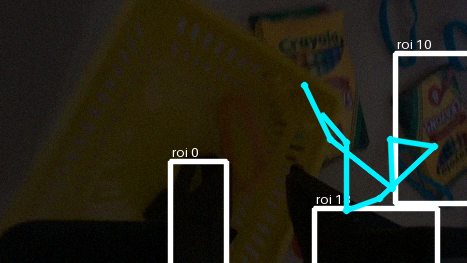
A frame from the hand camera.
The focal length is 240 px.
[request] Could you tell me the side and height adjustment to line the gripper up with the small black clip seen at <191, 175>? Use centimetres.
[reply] Left 3.6 cm, then down 1.5 cm.
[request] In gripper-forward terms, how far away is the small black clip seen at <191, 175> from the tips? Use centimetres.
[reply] Approx. 2.4 cm.
